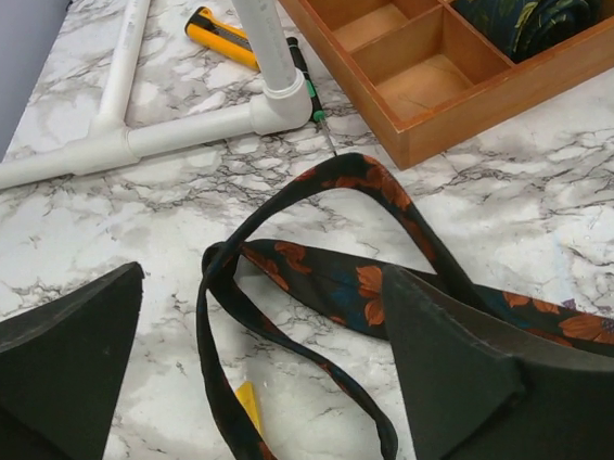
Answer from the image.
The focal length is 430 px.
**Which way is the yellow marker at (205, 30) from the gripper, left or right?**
Left, that's it.

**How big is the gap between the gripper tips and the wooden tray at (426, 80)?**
Something like 274 millimetres.

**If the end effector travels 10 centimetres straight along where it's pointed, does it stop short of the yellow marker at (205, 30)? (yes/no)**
yes

